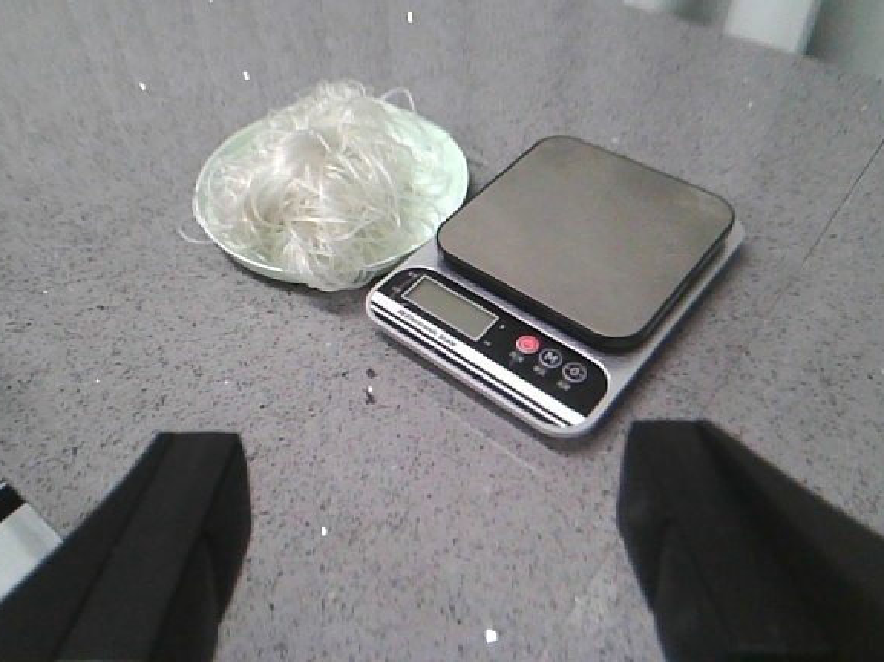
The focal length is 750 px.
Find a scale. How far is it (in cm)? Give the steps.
Pixel: (546, 293)
Edge pixels: (472, 199), (657, 348)
Size in pixels = √((657 - 472)² + (348 - 199)²) = 238 px
Real size ≈ 14.1 cm
Distance from the camera = focal length · real size / size in pixels = 750 · 14.1 / 238 = 44.4 cm
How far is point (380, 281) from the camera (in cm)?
46.7
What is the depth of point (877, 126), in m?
0.568
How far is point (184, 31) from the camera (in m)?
0.714
